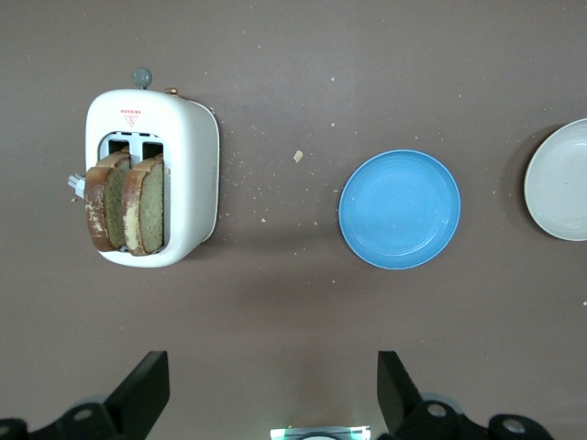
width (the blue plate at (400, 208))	20.0 centimetres
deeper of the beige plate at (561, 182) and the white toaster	the beige plate
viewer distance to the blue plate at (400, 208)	59.6 centimetres
